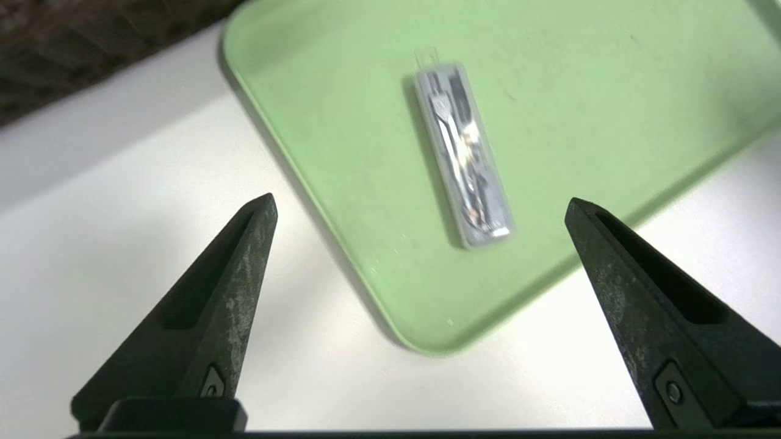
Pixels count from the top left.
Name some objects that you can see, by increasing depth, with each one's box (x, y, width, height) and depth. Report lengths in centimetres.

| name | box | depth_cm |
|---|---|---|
| dark brown woven basket | [0, 0, 241, 126] | 19.9 |
| green tray | [224, 0, 557, 355] | 28.6 |

